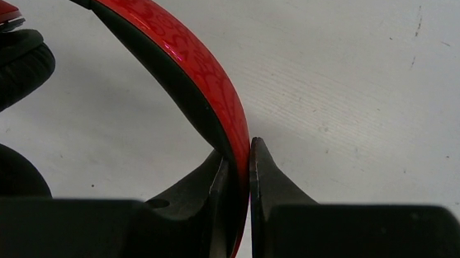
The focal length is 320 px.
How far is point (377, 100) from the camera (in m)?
0.335
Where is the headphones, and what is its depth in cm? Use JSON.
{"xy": [166, 47], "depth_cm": 9.9}
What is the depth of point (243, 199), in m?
0.118
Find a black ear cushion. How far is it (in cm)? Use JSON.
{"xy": [22, 75], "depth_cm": 12.1}
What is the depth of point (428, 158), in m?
0.331
